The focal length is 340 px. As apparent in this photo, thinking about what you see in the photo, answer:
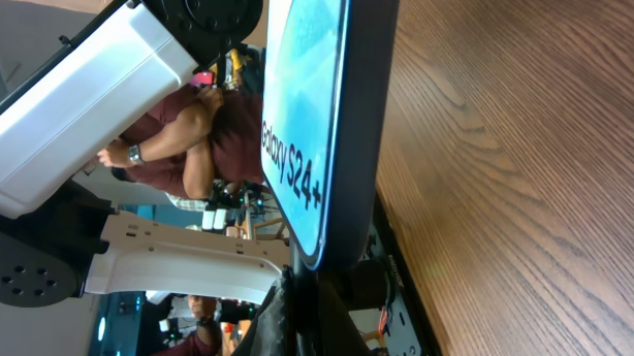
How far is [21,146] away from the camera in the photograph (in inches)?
8.49

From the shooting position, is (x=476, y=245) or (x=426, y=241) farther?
(x=426, y=241)

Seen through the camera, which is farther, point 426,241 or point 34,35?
point 34,35

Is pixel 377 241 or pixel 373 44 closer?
pixel 373 44

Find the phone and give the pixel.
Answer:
[299,103]

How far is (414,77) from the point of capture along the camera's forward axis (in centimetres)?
45.3

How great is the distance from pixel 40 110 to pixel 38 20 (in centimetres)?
395.2

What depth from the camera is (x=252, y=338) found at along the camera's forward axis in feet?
0.20

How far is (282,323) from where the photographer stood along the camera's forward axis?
0.07 meters

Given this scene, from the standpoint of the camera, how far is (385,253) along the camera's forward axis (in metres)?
0.46

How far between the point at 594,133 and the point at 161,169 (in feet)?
3.50

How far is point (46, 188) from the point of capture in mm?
236

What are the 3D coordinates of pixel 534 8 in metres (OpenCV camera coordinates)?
(0.191, -0.149, 0.292)

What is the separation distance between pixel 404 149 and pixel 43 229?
402 millimetres

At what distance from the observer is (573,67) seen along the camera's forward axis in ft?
0.85

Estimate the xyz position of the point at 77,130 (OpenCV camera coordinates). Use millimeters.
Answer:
(-161, -32, 222)

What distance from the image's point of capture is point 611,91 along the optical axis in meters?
0.23

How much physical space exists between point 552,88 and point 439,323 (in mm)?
270
